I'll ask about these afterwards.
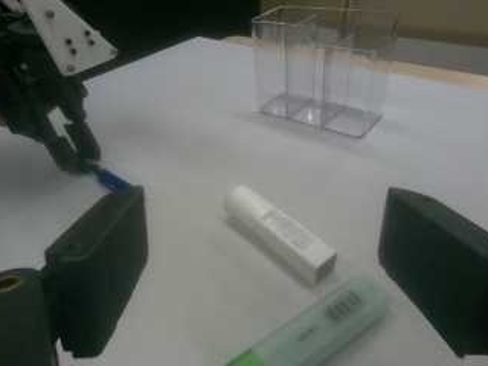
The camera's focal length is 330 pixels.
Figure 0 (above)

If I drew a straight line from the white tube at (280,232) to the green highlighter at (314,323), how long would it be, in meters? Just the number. 0.062
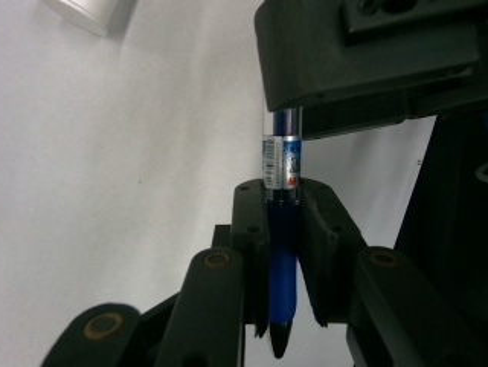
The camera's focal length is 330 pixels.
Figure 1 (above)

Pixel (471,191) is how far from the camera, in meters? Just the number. 0.224
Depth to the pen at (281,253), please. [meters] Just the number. 0.086
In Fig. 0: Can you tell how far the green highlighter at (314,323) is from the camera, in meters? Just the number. 0.171
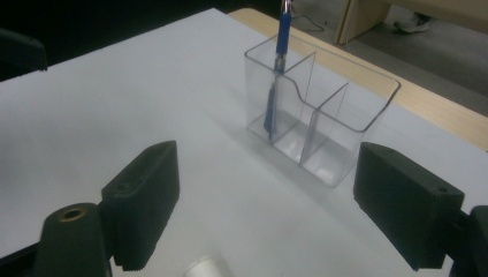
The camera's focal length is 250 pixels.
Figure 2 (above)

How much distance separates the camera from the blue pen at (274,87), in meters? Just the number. 0.229
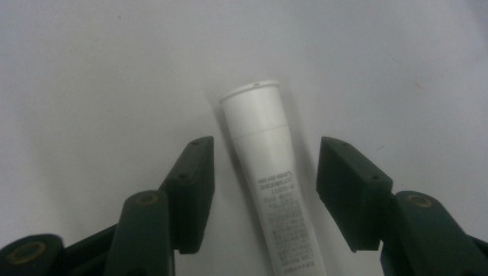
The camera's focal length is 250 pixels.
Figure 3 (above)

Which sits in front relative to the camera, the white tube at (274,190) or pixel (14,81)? white tube at (274,190)
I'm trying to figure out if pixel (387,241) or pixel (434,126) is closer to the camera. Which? pixel (387,241)
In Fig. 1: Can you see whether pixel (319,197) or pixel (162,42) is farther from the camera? pixel (162,42)
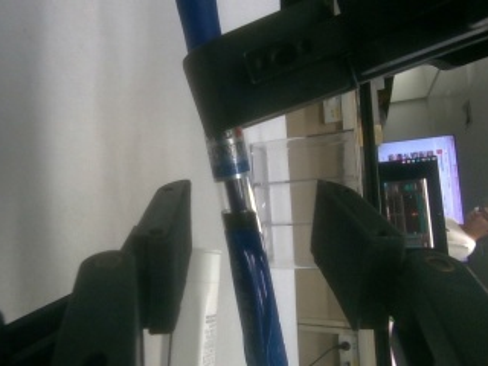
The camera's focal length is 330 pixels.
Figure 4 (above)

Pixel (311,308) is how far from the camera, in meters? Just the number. 1.701
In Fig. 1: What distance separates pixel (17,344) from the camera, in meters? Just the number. 0.162
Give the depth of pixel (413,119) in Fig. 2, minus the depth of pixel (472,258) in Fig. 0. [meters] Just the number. 0.248
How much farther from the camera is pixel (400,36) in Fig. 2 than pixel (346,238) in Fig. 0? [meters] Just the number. 1.553
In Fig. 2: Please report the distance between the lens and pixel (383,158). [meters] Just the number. 0.078
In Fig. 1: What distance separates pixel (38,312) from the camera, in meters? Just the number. 0.162
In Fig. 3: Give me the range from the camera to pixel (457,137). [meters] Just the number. 0.122
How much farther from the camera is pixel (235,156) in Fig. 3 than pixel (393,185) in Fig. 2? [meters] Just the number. 0.043
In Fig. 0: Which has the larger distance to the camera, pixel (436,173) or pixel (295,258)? pixel (436,173)
